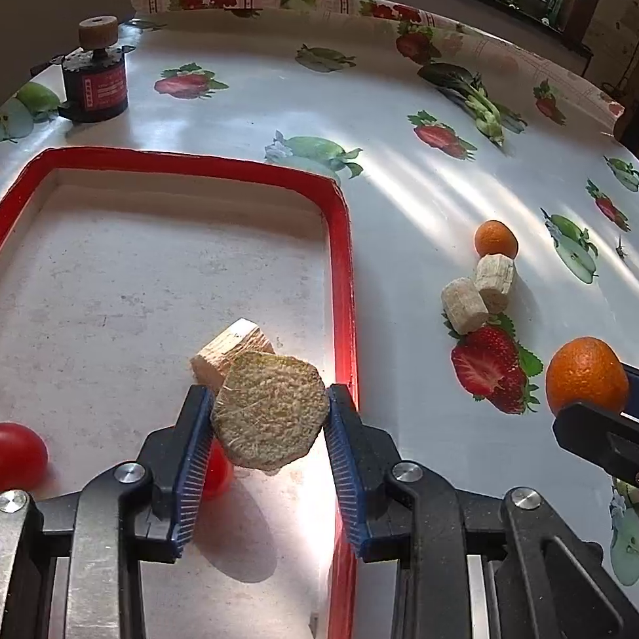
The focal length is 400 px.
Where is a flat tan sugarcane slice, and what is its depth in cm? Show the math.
Pixel: (271, 411)
Edges: (216, 396), (322, 429)
Apparent size = √((322 − 216)² + (429 − 396)²) = 111 px
Actual size ≈ 2.9 cm
Depth = focal length × actual size ÷ apparent size = 400 × 2.9 ÷ 111 = 10.5 cm
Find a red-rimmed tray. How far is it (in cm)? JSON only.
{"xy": [343, 255], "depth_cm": 21.7}
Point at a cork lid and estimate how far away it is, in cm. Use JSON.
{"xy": [98, 32], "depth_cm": 25.7}
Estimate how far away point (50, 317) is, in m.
0.195
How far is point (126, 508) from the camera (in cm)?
6.9
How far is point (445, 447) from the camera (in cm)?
18.2
